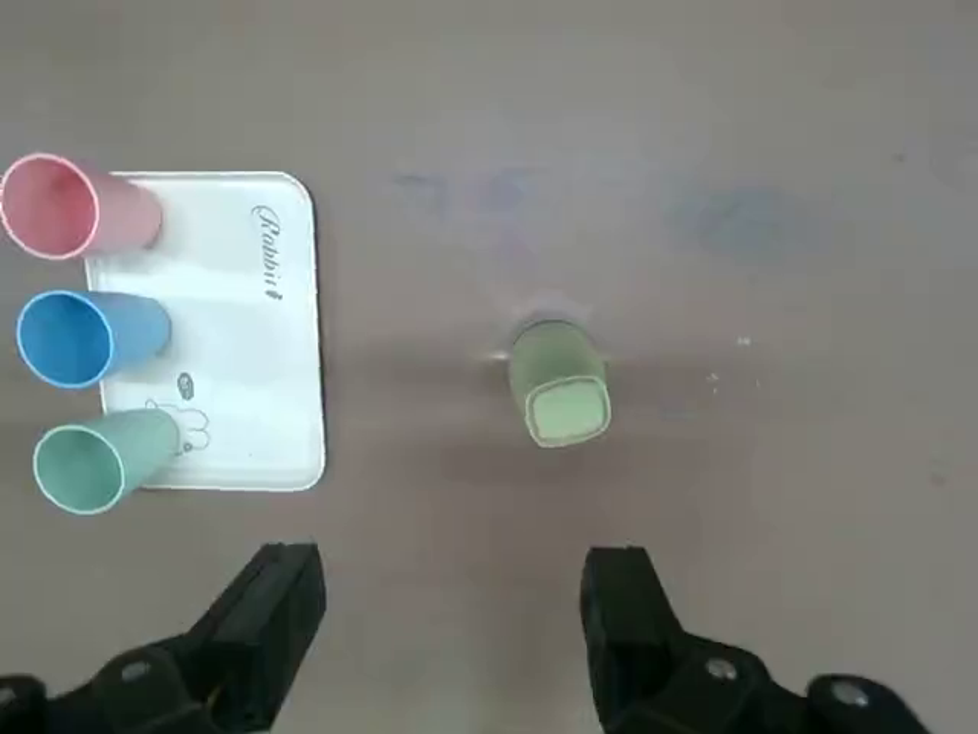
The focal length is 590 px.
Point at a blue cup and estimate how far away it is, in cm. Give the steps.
Position in the image: (69, 338)
Edges: (93, 291), (93, 384)
Apparent size = 384 - 291 = 93 px
Actual size ≈ 7.8 cm
Distance from the camera = focal length · actual size / apparent size = 590 · 7.8 / 93 = 49.5 cm
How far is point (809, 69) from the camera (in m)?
0.504
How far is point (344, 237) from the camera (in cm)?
54.8
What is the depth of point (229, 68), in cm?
52.3
